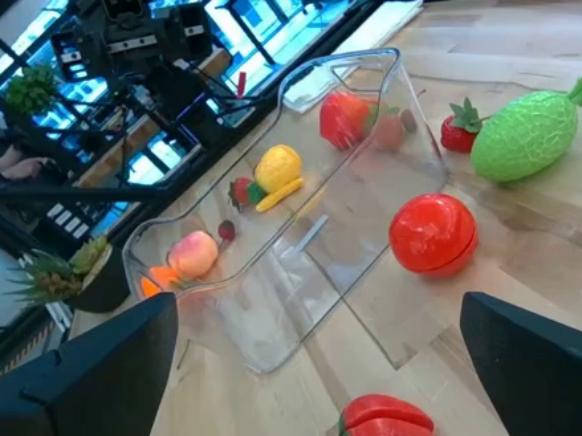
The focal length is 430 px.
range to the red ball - 262 millimeters
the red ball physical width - 53 millimeters
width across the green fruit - 45 millimeters
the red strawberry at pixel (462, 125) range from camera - 330 millimeters
